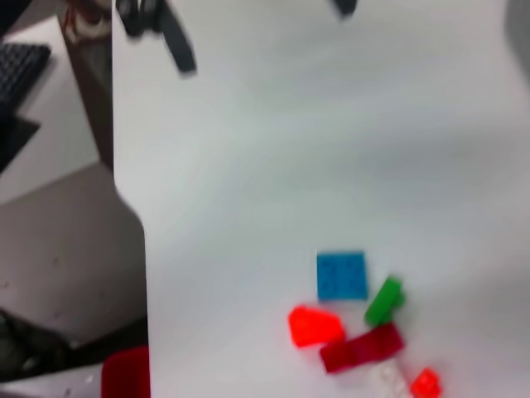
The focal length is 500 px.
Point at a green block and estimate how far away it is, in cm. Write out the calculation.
Location: (389, 298)
Edges: (372, 326), (401, 281)
Apparent size = sqrt((401 - 372)^2 + (326 - 281)^2) = 54 px
Real size ≈ 3.3 cm
Distance = focal length * real size / apparent size = 500 * 3.3 / 54 = 30.6 cm
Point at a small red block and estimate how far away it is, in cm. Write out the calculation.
Location: (313, 327)
Edges: (290, 328), (340, 320)
Apparent size = sqrt((340 - 290)^2 + (328 - 320)^2) = 51 px
Real size ≈ 3.1 cm
Distance = focal length * real size / apparent size = 500 * 3.1 / 51 = 30.4 cm
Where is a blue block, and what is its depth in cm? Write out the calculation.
Location: (341, 271)
Edges: (317, 277), (365, 275)
Apparent size = sqrt((365 - 317)^2 + (277 - 275)^2) = 48 px
Real size ≈ 3.1 cm
Distance = focal length * real size / apparent size = 500 * 3.1 / 48 = 32.3 cm
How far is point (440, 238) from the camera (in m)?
0.33
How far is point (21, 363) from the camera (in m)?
1.13
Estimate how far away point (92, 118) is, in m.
0.77
